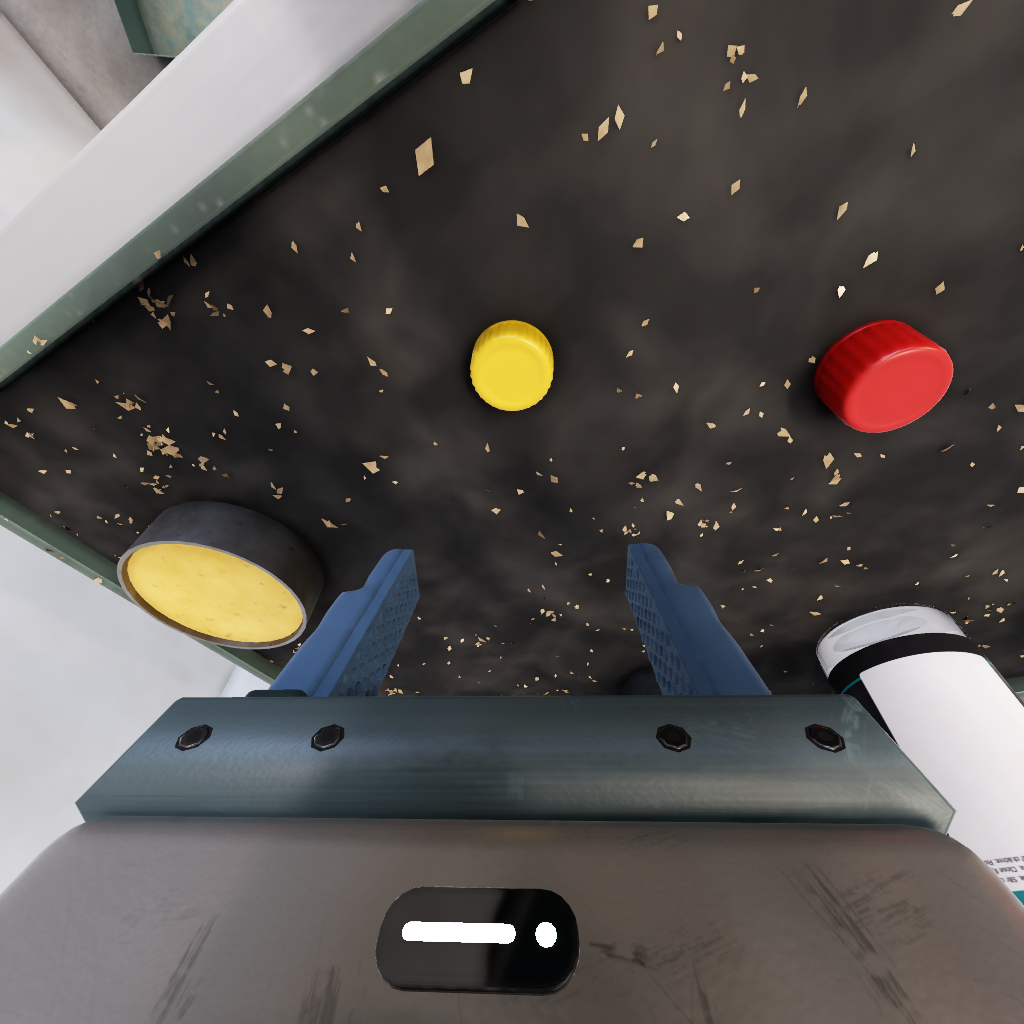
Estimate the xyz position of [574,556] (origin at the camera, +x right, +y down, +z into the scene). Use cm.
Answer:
(3.5, 2.5, 25.1)

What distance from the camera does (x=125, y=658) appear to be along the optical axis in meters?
0.657

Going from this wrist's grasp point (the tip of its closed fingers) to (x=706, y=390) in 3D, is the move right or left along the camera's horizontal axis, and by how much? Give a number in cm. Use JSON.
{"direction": "right", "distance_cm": 7.5}

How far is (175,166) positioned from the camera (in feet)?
0.544

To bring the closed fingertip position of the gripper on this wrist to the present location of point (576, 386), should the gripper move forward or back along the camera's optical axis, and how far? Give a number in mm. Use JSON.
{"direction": "forward", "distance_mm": 21}

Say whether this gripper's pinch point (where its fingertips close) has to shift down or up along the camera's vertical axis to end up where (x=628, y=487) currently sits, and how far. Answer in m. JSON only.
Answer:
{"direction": "up", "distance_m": 0.033}

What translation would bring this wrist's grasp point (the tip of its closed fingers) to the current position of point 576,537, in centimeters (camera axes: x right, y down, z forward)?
(3.1, -0.8, 7.9)

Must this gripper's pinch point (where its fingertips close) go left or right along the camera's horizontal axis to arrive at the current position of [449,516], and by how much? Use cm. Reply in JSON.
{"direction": "left", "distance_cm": 3.5}

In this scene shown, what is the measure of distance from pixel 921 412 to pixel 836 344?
0.123ft

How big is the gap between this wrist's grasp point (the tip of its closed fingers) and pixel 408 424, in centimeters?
8.5

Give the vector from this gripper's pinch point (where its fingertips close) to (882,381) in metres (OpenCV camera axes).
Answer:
(0.123, -0.066, -0.008)

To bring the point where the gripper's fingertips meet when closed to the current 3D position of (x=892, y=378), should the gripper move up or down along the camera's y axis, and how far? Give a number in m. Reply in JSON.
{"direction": "up", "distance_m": 0.066}

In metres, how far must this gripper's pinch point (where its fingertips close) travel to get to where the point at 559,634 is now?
0.156

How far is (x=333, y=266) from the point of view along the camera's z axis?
0.515 ft

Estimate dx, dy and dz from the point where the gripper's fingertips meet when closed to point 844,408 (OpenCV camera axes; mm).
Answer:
(116, -58, 0)

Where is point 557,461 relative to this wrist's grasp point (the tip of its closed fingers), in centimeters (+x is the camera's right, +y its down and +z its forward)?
(1.8, -4.4, 4.6)

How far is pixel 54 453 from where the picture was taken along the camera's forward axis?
0.217 metres

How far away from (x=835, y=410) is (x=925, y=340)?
0.103 ft

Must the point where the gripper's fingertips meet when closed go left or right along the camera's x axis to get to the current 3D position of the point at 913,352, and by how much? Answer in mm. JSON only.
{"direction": "right", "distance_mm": 127}

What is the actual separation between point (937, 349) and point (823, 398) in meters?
0.035
